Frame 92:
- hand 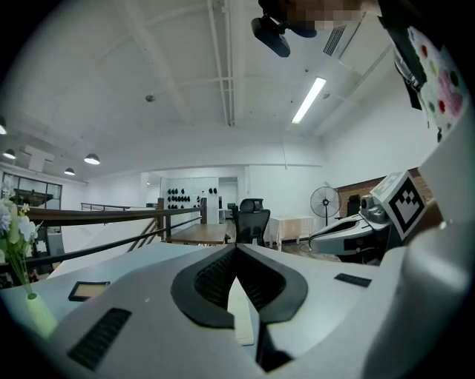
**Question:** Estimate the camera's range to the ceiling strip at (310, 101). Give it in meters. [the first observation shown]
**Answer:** 1.49 m

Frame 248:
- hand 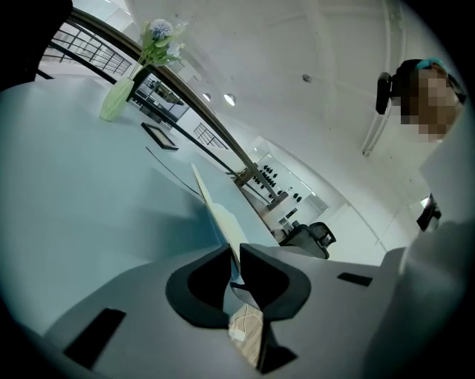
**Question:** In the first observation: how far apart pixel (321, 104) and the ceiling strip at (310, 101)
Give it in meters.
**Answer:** 0.87 m

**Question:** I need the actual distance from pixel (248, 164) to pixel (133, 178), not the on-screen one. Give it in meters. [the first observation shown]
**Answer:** 3.84 m

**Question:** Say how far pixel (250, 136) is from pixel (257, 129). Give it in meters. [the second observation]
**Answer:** 0.48 m

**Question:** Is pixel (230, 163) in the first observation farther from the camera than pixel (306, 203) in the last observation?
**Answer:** nope

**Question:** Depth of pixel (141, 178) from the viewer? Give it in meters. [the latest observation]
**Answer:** 0.19 m

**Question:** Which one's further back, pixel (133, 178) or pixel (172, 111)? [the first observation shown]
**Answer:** pixel (133, 178)

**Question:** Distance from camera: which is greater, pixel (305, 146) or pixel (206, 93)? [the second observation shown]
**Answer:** pixel (206, 93)

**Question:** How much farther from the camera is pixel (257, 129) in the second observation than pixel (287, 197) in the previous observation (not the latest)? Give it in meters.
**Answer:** 0.79 m

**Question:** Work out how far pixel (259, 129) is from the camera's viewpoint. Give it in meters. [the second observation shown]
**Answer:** 3.51 m

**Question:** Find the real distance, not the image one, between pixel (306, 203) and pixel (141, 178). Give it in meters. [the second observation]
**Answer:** 5.17 m

